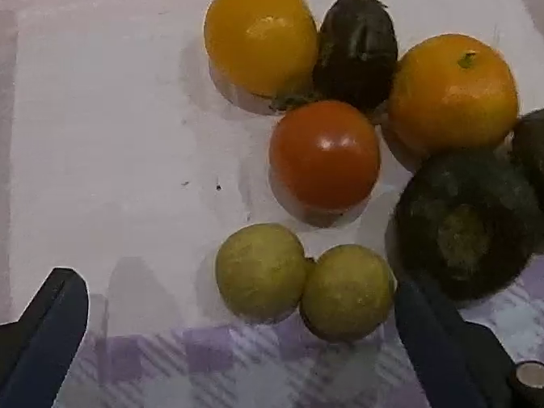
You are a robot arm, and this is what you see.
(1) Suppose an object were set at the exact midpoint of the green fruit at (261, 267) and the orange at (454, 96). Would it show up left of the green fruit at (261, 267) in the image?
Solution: No.
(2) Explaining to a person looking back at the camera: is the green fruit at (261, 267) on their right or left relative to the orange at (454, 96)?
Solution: Right.
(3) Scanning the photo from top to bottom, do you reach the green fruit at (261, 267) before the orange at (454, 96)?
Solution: No.
